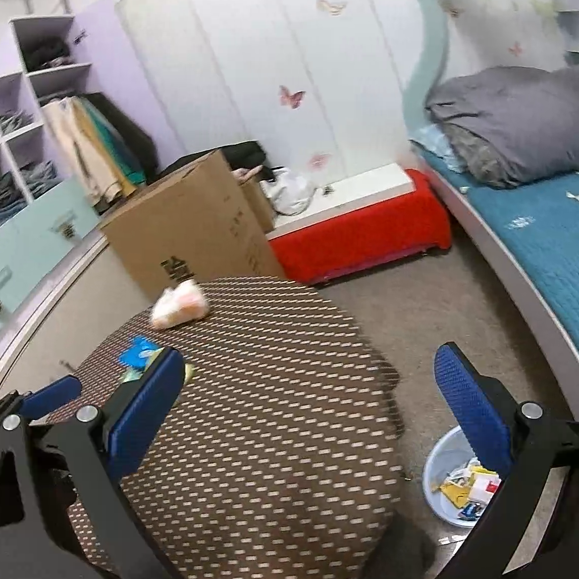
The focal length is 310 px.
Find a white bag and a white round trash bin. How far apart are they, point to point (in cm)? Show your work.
White bag: at (289, 195), depth: about 138.5 cm
White round trash bin: at (452, 450), depth: about 55.8 cm
Gap in the image plane: about 83.9 cm
Depth gap = 138.5 - 55.8 = 82.7 cm
Total distance = sqrt(gap in the image plane^2 + depth gap^2) = sqrt(83.9^2 + 82.7^2) = 117.8 cm
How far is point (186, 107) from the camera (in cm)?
135.3
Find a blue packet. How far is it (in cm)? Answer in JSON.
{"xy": [135, 357], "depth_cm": 37.8}
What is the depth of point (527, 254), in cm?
62.5
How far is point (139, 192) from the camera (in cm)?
116.6
